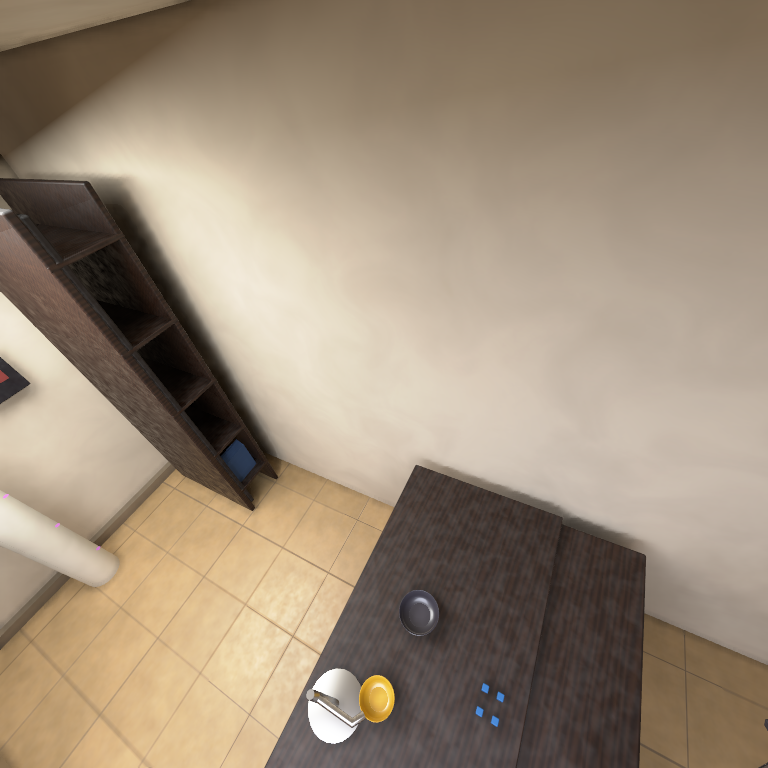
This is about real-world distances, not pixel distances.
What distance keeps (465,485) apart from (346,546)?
3.922 ft

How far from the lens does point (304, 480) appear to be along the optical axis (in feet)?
9.853

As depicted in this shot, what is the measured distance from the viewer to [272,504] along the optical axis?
288.7 cm

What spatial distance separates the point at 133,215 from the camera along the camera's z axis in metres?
1.735

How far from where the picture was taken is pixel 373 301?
55.25 inches

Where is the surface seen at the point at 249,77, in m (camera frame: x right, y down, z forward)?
(-0.381, -0.868, 1.033)

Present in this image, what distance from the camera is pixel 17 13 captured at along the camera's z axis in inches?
27.98

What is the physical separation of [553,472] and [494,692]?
84.5cm

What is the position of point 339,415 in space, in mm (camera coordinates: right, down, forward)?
(-263, 186, 2152)

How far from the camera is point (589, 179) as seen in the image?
83.6cm

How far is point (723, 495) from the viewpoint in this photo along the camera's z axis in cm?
127.1

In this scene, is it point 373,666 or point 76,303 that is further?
point 76,303

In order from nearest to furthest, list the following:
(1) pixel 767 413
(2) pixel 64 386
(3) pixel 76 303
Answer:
(1) pixel 767 413, (3) pixel 76 303, (2) pixel 64 386

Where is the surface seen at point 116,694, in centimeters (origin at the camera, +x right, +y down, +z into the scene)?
(-157.3, 182.6, 214.6)

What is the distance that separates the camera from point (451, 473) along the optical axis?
6.617ft

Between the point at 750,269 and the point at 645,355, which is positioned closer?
the point at 750,269

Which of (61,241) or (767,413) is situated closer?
(767,413)

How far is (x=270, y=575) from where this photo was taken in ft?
8.227

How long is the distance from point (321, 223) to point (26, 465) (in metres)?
2.551

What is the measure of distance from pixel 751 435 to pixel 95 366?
9.501ft

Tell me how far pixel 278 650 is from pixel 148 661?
0.820 meters

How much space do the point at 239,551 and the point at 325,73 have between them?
9.177 feet

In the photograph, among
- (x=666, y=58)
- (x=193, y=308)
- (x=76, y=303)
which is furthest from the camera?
(x=193, y=308)
